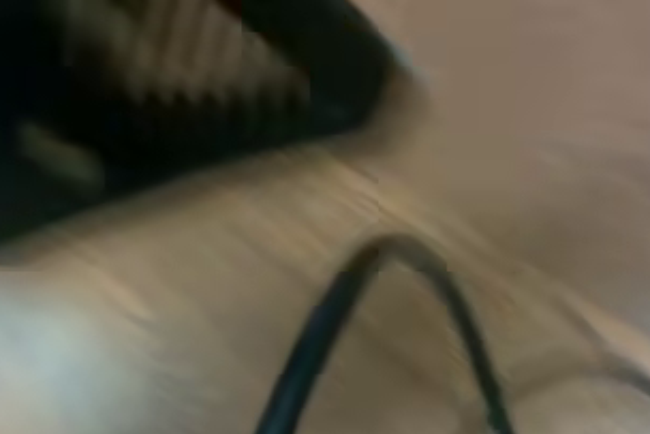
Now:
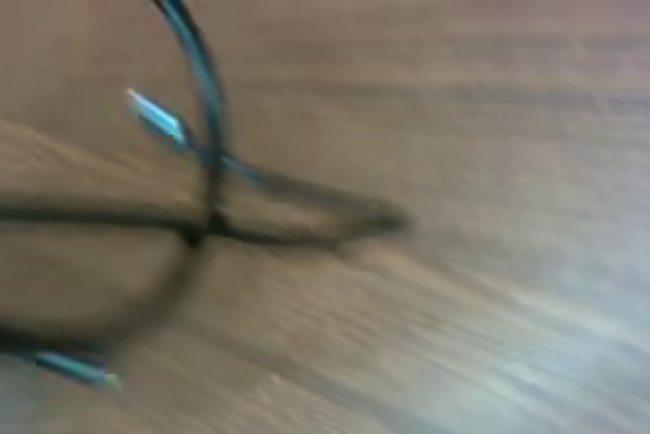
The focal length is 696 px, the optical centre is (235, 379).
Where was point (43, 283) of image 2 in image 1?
[268, 283]
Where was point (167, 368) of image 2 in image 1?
[372, 402]
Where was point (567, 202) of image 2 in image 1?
out of view
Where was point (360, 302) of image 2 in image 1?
[606, 396]
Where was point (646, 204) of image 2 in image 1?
out of view
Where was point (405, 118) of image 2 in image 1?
out of view
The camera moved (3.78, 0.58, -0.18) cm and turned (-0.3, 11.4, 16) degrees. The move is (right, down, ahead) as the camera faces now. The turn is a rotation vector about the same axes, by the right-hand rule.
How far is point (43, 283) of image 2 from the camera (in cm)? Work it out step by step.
Same point in image 1: (268, 283)
Lens distortion: small
With the camera's turn undone = (268, 283) rotated by (0.3, -11.4, -16) degrees = (102, 292)
Parallax in x = 102 - 43 = 59 px
Pixels from centre = 102 - 235 = -133 px
Depth = (focal length * move right - pixels from centre * move ahead) / parallax = (696 * 3.78 - (-133) * (-0.18)) / 59 = (2630.88 - 23.94) / 59 = 2606.94 / 59 = 44.2 cm
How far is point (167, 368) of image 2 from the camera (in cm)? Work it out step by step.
Same point in image 1: (372, 402)
Lens distortion: small
With the camera's turn undone = (372, 402) rotated by (0.3, -11.4, -16) degrees = (234, 379)
Parallax in x = 234 - 167 = 67 px
Pixels from centre = 234 - 235 = -1 px
Depth = (focal length * move right - pixels from centre * move ahead) / parallax = (696 * 3.78 - (-1) * (-0.18)) / 67 = (2630.88 - 0.18) / 67 = 2630.7 / 67 = 39.3 cm
